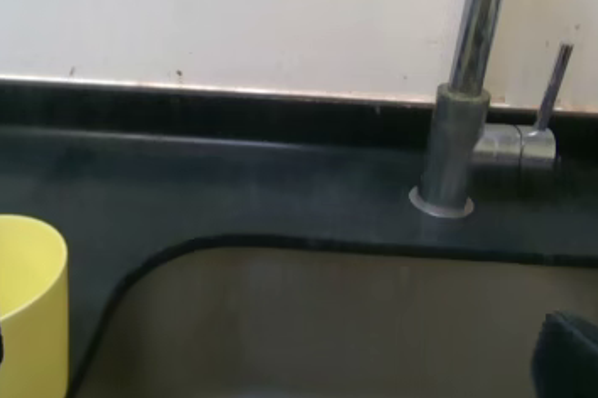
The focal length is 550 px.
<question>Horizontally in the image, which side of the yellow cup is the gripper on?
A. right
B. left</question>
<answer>A. right</answer>
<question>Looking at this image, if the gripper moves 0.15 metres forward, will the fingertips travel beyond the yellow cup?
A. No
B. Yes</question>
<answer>B. Yes</answer>
